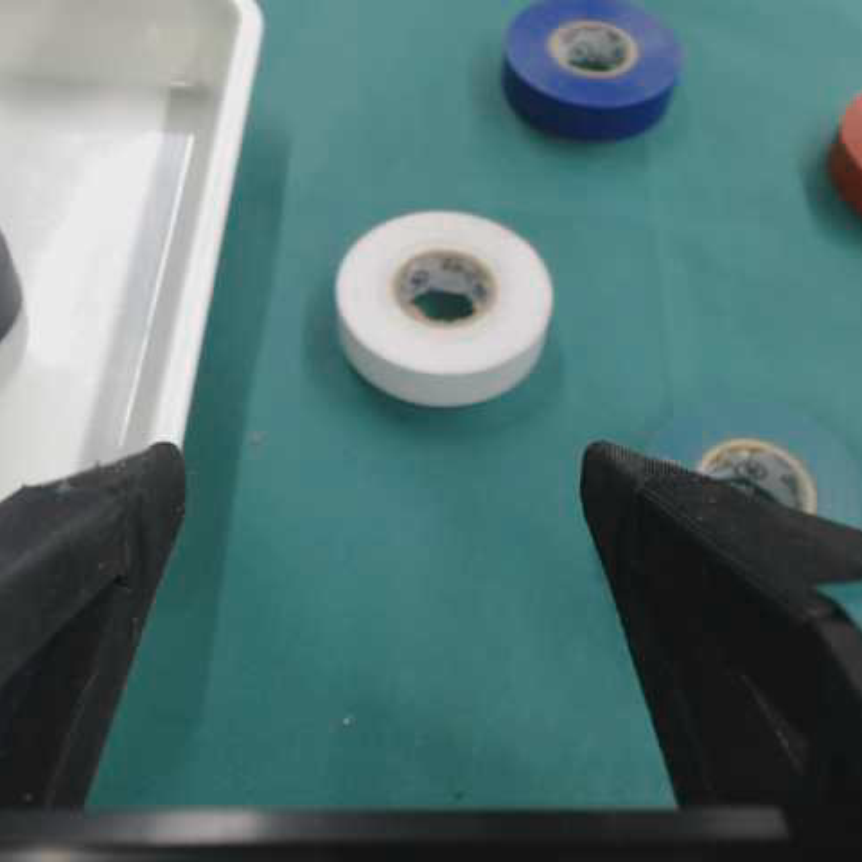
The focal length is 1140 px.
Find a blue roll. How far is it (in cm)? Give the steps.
Position in the image: (591, 63)
Opposite edges: (505, 70), (679, 70)
Size in pixels = 679 − 505 = 174 px
Actual size ≈ 7.2 cm
Distance from the camera = focal length × actual size ÷ size in pixels = 1140 × 7.2 ÷ 174 = 47.2 cm
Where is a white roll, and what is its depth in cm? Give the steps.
Position in the image: (444, 291)
Opposite edges: (338, 309), (552, 309)
Size in pixels = 552 − 338 = 214 px
Actual size ≈ 7.4 cm
Distance from the camera = focal length × actual size ÷ size in pixels = 1140 × 7.4 ÷ 214 = 39.4 cm
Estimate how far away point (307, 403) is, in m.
0.395
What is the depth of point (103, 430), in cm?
38.6
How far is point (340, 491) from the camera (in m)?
0.375
